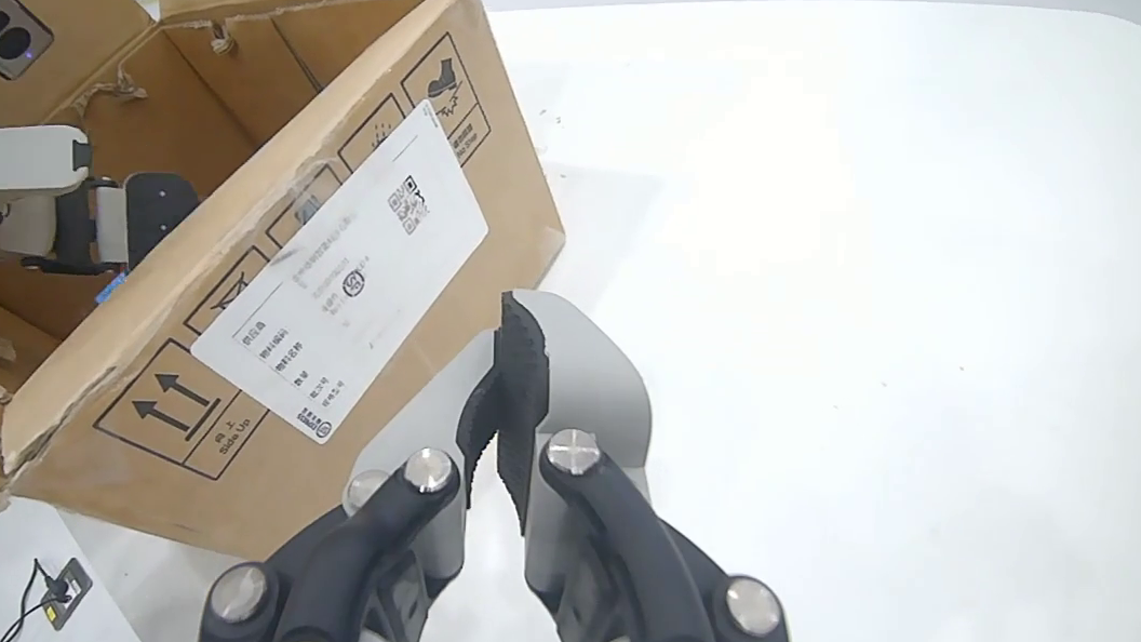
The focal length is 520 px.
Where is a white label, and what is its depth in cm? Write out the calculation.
Pixel: (343, 269)
Edges: (254, 399), (460, 167)
Apparent span = √((460 - 254)² + (399 - 167)²) = 310 px
Real span ≈ 12.6 cm
Depth = focal length × real span / apparent span = 520 × 12.6 / 310 = 21.1 cm
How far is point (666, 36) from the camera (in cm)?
40.9
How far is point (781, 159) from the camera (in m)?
0.30
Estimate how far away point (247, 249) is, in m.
0.16
